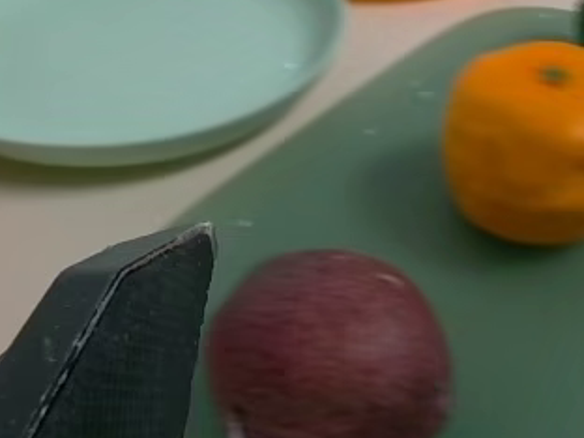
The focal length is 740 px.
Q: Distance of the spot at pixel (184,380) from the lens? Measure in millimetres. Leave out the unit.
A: 92
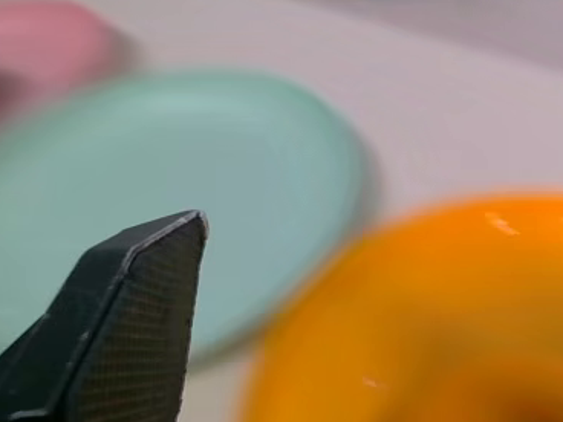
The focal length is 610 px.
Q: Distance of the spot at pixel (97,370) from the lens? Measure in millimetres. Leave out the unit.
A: 65
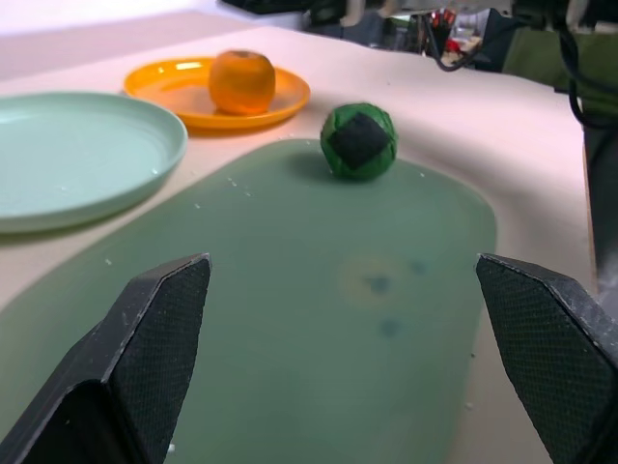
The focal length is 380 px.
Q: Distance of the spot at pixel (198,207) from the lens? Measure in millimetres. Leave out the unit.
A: 258
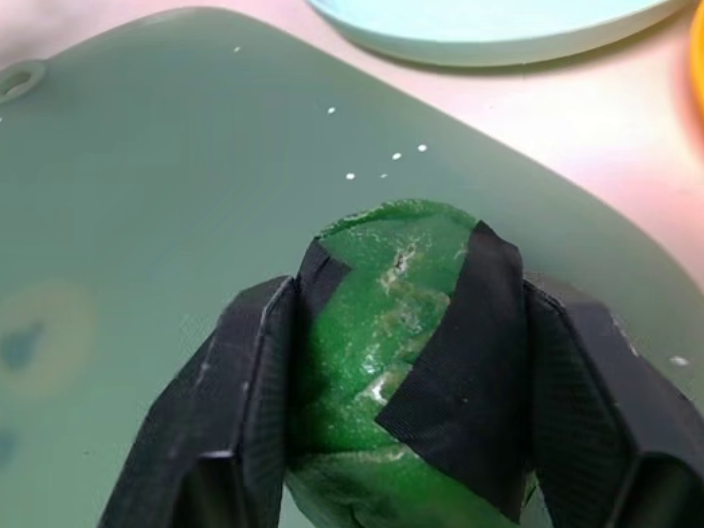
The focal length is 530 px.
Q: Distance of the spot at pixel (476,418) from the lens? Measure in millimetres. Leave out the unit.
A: 71
